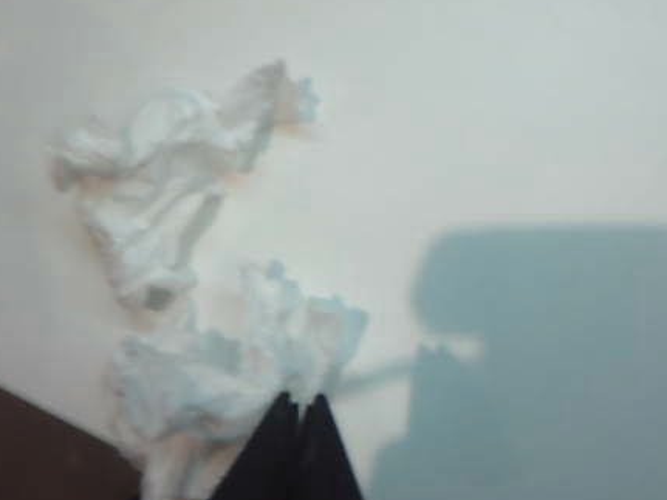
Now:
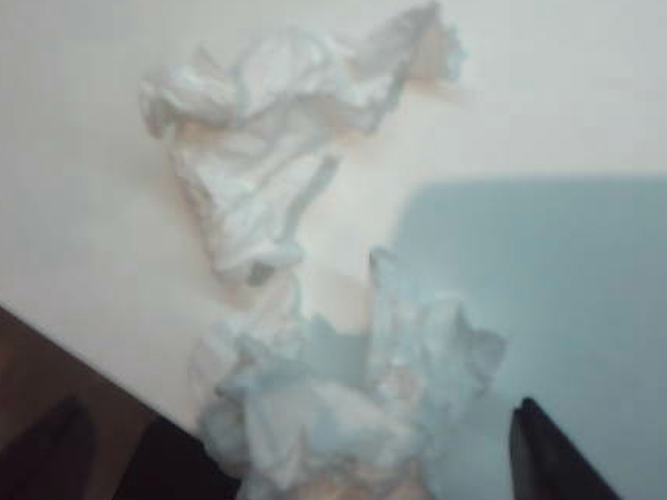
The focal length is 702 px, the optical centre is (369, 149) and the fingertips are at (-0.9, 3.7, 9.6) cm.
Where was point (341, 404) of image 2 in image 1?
[203, 377]
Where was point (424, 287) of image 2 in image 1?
[291, 289]
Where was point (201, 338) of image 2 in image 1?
[111, 358]
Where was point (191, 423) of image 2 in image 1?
[105, 431]
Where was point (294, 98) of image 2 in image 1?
[172, 147]
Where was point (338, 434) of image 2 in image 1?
[195, 397]
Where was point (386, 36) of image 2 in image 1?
[244, 90]
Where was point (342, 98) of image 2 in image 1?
[214, 143]
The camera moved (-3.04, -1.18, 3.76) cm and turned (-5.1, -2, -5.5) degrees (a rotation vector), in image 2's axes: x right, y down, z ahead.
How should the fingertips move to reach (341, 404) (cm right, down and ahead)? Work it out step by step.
In image 1: (203, 377)
Lens distortion: small
With the camera's turn undone = (203, 377) rotated by (5.1, 2, 5.5) degrees = (215, 293)
Parallax in x = 215 - 341 = -126 px
Pixels from centre = 215 - 369 = -154 px
Depth = (focal length × move right - pixels from centre × move ahead) / parallax = (702 × (-3.04) - (-154) × 3.76) / (-126) = (-2134.08 - (-579.04)) / (-126) = -1555.04 / (-126) = 12.3 cm
Right of the camera = (x - centre x) × depth / focal length = (341 - 369) × 12.3 / 702 = -0.5 cm
Down from the camera = (y - centre y) × depth / focal length = (404 - 149) × 12.3 / 702 = 4.5 cm
Offset = (right, down, depth) - fingertips = (-0.5, 4.5, 12.3) - (-0.9, 3.7, 9.6) = (0.4, 0.8, 2.7) cm
Between the fingers? no
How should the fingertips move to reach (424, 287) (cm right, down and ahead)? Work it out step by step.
In image 1: (291, 289)
Lens distortion: small
With the camera's turn undone = (291, 289) rotated by (5.1, 2, 5.5) degrees = (307, 218)
Parallax in x = 307 - 424 = -117 px
Pixels from centre = 307 - 369 = -62 px
Depth = (focal length × move right - pixels from centre × move ahead) / parallax = (702 × (-3.04) - (-62) × 3.76) / (-117) = (-2134.08 - (-233.12)) / (-117) = -1900.96 / (-117) = 16.2 cm
Right of the camera = (x - centre x) × depth / focal length = (424 - 369) × 16.2 / 702 = 1.3 cm
Down from the camera = (y - centre y) × depth / focal length = (287 - 149) × 16.2 / 702 = 3.2 cm
Offset = (right, down, depth) - fingertips = (1.3, 3.2, 16.2) - (-0.9, 3.7, 9.6) = (2.2, -0.5, 6.6) cm
Between the fingers? no
